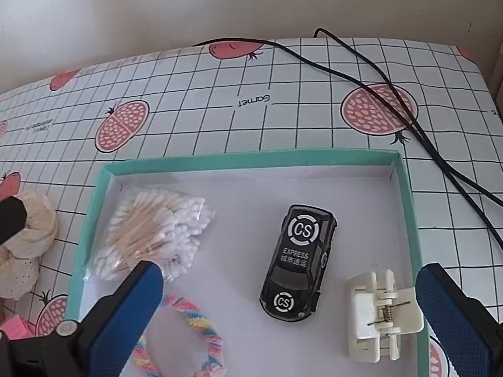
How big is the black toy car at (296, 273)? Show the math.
True size ≈ 7.0 cm
Endpoints: (282, 320), (316, 207)
Size in the image = √((316 − 282)² + (320 − 207)²) = 118 px
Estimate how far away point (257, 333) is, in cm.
17.2
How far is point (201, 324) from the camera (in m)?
0.170
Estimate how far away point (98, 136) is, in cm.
28.4
